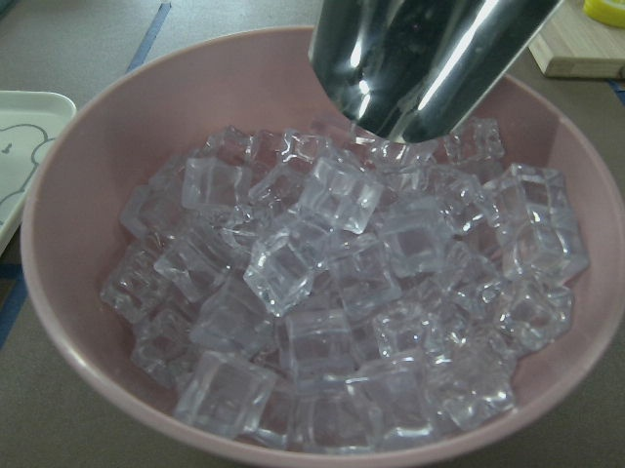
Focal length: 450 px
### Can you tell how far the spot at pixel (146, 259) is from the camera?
18.3 centimetres

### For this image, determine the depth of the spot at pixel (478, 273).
17.3 centimetres

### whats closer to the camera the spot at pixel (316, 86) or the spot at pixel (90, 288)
The spot at pixel (90, 288)

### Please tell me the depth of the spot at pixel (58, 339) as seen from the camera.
11.7 centimetres

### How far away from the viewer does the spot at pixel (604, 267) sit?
14.6 centimetres

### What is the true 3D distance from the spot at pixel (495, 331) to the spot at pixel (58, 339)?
13.3 centimetres

